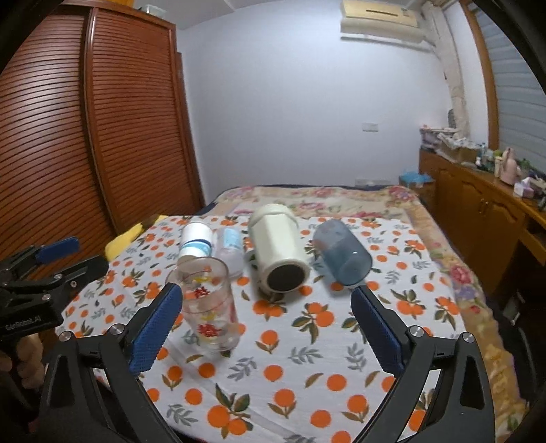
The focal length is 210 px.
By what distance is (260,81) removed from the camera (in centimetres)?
181.9

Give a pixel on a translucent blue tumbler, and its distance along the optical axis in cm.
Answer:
[341,254], 28.6 cm

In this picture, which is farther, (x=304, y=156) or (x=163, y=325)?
(x=304, y=156)

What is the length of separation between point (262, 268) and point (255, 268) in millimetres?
85

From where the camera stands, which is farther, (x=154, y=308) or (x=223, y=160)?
(x=223, y=160)

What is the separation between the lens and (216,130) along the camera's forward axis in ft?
7.035

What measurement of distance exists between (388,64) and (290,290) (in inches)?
92.56

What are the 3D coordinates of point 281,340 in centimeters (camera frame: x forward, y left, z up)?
(22.5, -1.0, -14.2)

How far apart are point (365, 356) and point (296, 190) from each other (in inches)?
53.33

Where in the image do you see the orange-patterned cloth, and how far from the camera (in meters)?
[290,362], 0.198 meters

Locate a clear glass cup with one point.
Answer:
(210, 309)

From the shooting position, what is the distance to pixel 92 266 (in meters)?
0.114

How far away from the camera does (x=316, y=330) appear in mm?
233

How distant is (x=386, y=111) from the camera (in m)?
1.713

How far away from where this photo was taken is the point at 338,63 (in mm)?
1587

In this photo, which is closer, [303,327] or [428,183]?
[303,327]

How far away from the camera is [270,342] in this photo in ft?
0.736

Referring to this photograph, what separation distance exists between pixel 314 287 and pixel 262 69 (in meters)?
2.197

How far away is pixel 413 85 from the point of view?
149.2 centimetres

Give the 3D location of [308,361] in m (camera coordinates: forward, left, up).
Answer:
(0.196, -0.041, -0.155)

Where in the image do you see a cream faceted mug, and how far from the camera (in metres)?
(277, 252), 0.275 metres
